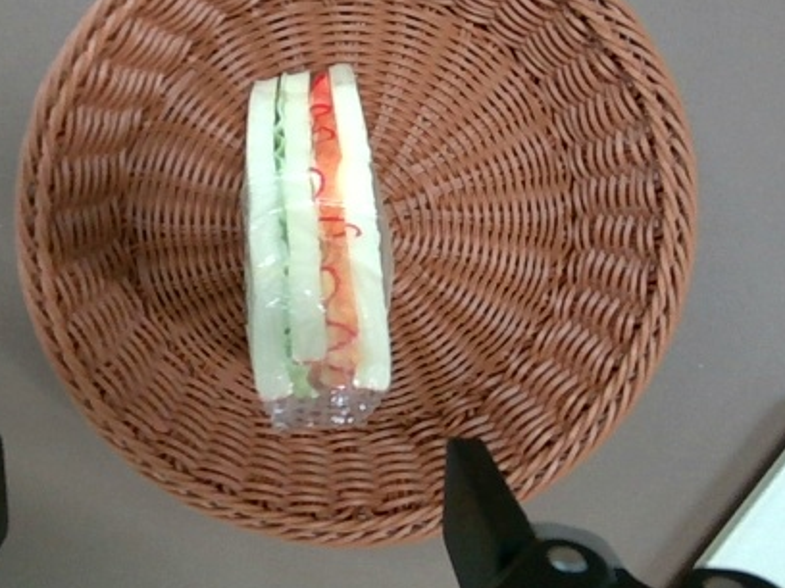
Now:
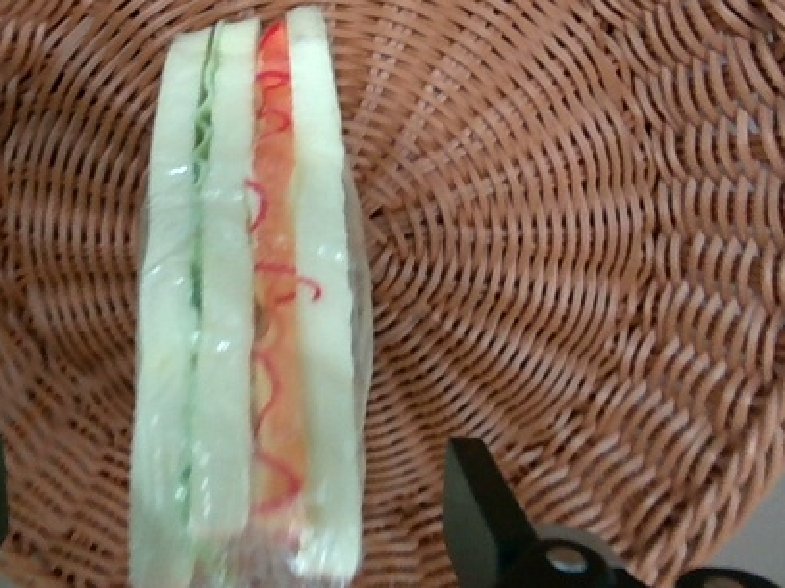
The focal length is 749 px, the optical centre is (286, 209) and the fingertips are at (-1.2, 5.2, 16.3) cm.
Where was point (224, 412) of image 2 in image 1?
[306, 297]
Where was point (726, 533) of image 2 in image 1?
[622, 413]
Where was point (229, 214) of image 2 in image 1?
[301, 187]
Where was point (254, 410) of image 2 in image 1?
[324, 297]
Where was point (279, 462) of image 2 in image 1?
[342, 323]
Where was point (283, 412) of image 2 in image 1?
[343, 296]
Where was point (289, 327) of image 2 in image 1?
[343, 250]
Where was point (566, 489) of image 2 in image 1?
[518, 398]
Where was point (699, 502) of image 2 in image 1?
[603, 392]
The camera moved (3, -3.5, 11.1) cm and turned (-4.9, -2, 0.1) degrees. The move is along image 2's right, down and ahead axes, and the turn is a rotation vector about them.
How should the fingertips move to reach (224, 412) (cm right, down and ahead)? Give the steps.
Match in image 1: (306, 297)
Lens distortion: small
With the camera's turn undone = (306, 297) rotated by (4.9, 2, -0.1) degrees = (332, 233)
Parallax in y = 233 - 412 = -179 px
Pixels from centre = 233 - 209 = 24 px
Depth = (focal length * move down - pixels from centre * move ahead) / parallax = (749 * (-3.5) - 24 * 11.1) / (-179) = (-2621.5 - 266.4) / (-179) = -2887.9 / (-179) = 16.1 cm
Right of the camera = (x - centre x) * depth / focal length = (224 - 286) * 16.1 / 749 = -1.3 cm
Down from the camera = (y - centre y) * depth / focal length = (412 - 209) * 16.1 / 749 = 4.4 cm
From the fingertips = (right, down, depth) - fingertips = (-1.3, 4.4, 16.1) - (-1.2, 5.2, 16.3) = (-0.1, -0.8, -0.2) cm
Between the fingers? yes
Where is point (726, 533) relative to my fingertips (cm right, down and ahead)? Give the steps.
Match in image 1: (622, 413)
Lens distortion: small
With the camera's turn undone = (622, 413) rotated by (4.9, 2, -0.1) degrees = (647, 348)
Parallax in y = 348 - 533 = -185 px
Pixels from centre = 348 - 209 = 139 px
Depth = (focal length * move down - pixels from centre * move ahead) / parallax = (749 * (-3.5) - 139 * 11.1) / (-185) = (-2621.5 - 1542.9) / (-185) = -4164.4 / (-185) = 22.5 cm
Right of the camera ~ 13.4 cm
Down from the camera ~ 9.8 cm
From the fingertips = (right, down, depth) - fingertips = (13.4, 9.8, 22.5) - (-1.2, 5.2, 16.3) = (14.6, 4.6, 6.2) cm
Between the fingers? no
